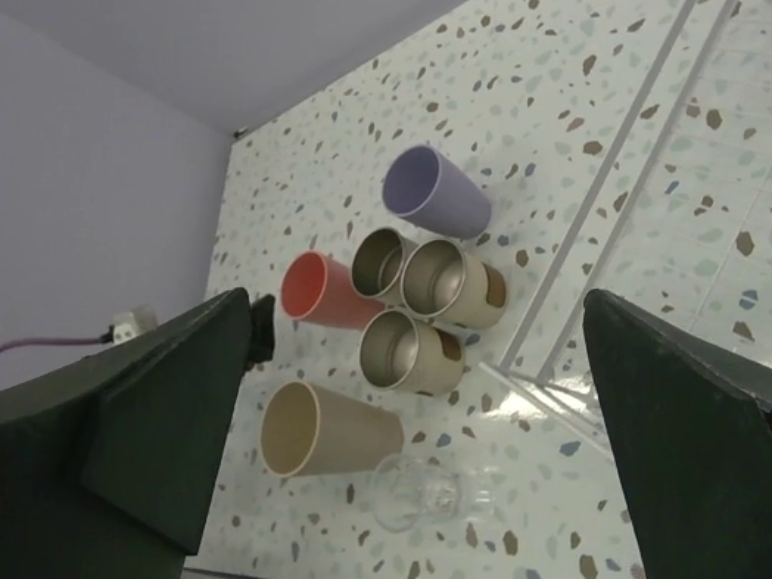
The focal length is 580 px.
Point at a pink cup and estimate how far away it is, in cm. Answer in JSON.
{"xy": [318, 295], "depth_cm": 66.8}
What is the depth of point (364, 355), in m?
0.57
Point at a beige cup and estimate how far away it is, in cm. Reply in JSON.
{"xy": [299, 427], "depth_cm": 57.4}
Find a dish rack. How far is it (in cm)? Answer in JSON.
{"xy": [744, 239], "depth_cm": 45.4}
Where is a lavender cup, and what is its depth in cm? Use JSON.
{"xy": [433, 195], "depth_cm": 54.8}
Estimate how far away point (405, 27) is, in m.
0.87
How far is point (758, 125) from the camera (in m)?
0.48
